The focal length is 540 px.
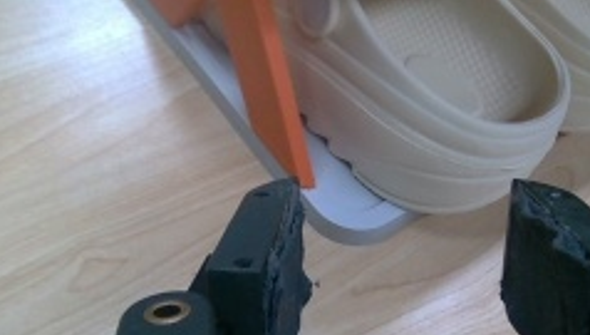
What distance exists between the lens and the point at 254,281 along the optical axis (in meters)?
0.08

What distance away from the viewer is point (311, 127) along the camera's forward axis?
0.790 ft

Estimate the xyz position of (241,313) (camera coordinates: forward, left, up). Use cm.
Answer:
(7.7, 0.8, -2.1)

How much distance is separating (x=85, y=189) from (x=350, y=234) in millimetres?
107

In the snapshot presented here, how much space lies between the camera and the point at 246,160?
0.24 metres

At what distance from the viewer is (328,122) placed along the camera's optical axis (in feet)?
0.74

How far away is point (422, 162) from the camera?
19.7cm

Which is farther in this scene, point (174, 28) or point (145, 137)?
point (174, 28)

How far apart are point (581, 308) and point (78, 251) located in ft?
0.59

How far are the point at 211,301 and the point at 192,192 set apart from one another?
0.505ft

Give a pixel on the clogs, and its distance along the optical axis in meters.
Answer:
[472, 55], 0.234 meters

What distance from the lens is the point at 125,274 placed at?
0.20 m

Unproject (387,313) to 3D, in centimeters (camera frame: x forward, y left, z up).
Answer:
(20.4, -3.6, -5.7)

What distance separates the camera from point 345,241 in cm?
21.9

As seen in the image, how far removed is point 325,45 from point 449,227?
9.5 centimetres

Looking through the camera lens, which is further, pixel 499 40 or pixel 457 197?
pixel 499 40

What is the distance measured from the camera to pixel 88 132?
0.788ft

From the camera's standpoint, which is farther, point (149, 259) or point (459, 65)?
point (459, 65)
